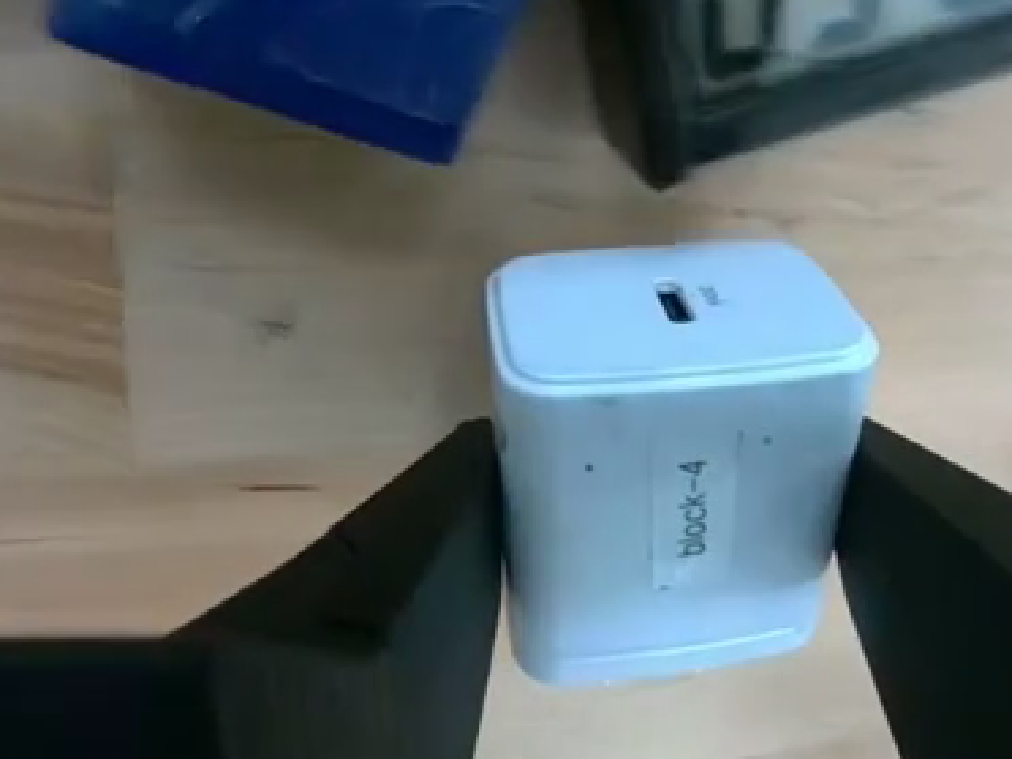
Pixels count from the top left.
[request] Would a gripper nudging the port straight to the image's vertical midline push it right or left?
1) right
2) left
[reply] 2
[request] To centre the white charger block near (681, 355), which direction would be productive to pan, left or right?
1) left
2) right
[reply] 2
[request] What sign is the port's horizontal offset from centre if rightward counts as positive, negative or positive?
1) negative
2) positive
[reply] 2
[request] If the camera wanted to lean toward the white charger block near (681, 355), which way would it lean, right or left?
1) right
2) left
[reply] 1
